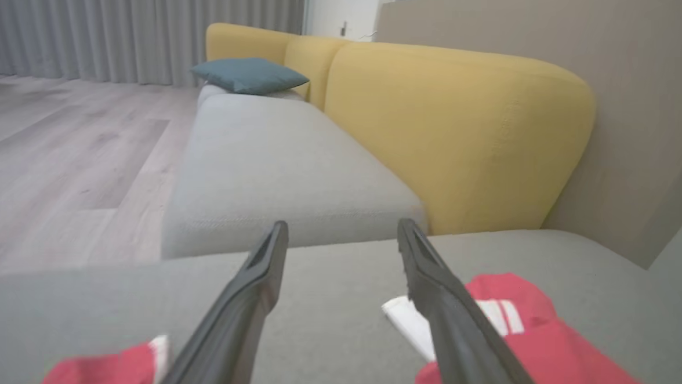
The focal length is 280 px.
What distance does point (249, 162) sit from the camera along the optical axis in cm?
66.9

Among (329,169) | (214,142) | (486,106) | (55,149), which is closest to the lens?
(486,106)

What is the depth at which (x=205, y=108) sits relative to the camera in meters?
1.138

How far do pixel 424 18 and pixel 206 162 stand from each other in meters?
1.154

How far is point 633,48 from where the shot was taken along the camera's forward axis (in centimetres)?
58.8

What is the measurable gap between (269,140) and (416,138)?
0.411m

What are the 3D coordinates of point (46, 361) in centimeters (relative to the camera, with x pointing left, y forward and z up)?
(24.5, 21.3, -14.0)

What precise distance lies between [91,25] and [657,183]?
4006 millimetres

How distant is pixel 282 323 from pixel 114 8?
12.178 ft

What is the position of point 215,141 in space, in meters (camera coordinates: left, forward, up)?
(0.342, 0.776, 0.138)

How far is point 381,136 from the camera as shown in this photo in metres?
0.960

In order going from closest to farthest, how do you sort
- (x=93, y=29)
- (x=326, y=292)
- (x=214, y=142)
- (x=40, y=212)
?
1. (x=326, y=292)
2. (x=214, y=142)
3. (x=40, y=212)
4. (x=93, y=29)

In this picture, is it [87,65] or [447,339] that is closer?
[447,339]

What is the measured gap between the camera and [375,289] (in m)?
0.338

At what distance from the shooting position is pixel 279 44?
249.4 cm

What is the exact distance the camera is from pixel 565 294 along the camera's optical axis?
37.9 centimetres

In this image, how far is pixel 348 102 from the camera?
4.074ft

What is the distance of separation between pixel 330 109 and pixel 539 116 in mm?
1026

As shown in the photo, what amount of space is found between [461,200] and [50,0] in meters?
3.875

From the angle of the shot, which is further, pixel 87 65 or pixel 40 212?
pixel 87 65

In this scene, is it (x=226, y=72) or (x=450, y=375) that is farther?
(x=226, y=72)

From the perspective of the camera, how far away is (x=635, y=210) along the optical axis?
588mm

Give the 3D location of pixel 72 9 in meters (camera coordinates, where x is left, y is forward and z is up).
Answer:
(2.502, 2.535, 1.707)
